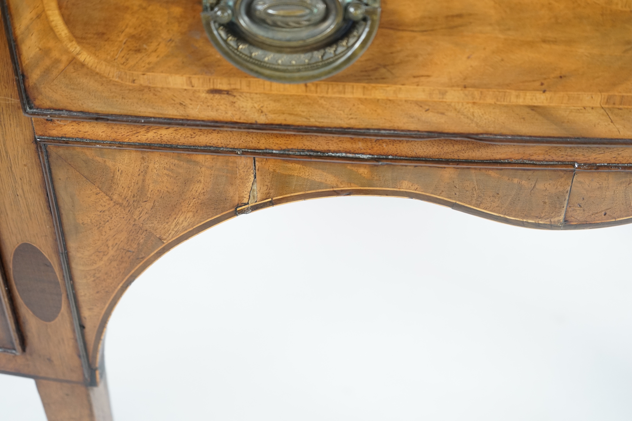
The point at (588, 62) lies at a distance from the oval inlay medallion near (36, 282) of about 256 millimetres.
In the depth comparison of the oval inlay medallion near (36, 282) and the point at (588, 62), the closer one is the point at (588, 62).
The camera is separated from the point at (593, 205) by 238 millimetres.
